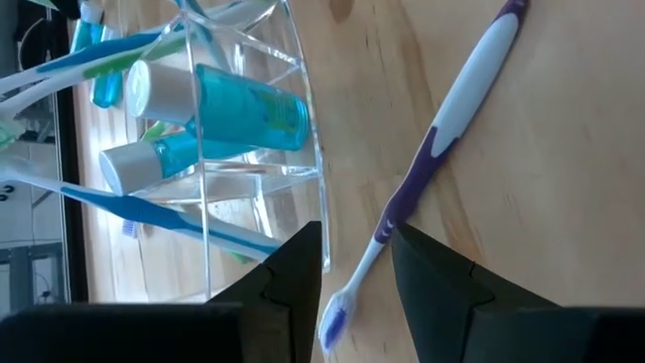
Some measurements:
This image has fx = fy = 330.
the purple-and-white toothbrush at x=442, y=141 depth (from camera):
5.6 inches
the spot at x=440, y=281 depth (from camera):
2.7 inches
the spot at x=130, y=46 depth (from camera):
6.7 inches
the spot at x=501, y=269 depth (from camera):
5.4 inches
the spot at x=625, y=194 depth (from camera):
4.4 inches
